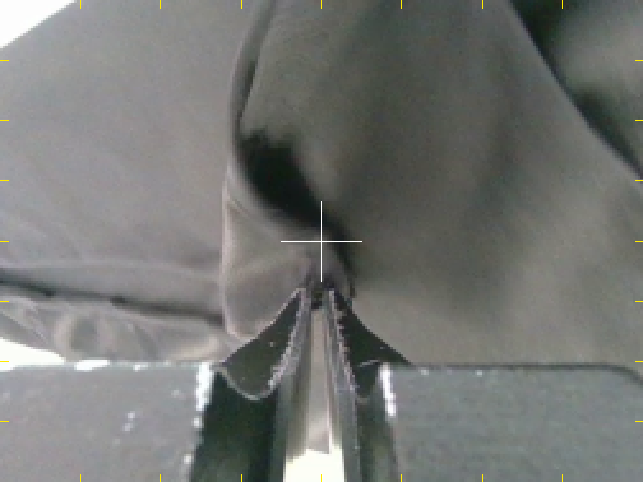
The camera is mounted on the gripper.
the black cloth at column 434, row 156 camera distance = 12.1 cm
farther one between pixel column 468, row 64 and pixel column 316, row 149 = pixel column 316, row 149
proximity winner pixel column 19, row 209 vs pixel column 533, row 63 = pixel column 533, row 63
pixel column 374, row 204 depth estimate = 13.3 cm
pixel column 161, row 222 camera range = 20.4 cm
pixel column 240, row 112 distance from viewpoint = 13.2 cm
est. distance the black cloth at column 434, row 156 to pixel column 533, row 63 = 3.3 cm
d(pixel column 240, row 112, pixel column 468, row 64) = 6.5 cm
